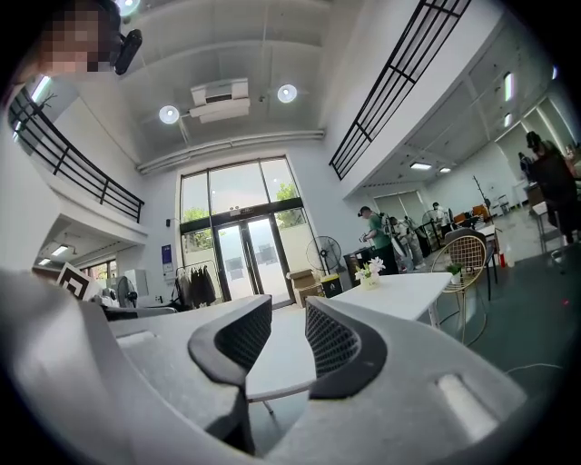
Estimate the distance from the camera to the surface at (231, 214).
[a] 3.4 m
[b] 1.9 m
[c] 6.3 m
[a]

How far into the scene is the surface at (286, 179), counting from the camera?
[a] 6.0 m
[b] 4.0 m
[b]

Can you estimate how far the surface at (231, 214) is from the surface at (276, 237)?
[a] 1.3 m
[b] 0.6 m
[a]

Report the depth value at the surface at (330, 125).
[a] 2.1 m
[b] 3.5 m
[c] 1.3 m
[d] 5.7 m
[b]

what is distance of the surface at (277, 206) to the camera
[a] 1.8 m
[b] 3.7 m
[b]

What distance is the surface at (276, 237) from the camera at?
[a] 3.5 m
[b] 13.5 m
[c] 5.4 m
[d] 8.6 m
[a]

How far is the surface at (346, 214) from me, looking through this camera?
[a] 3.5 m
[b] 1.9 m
[a]

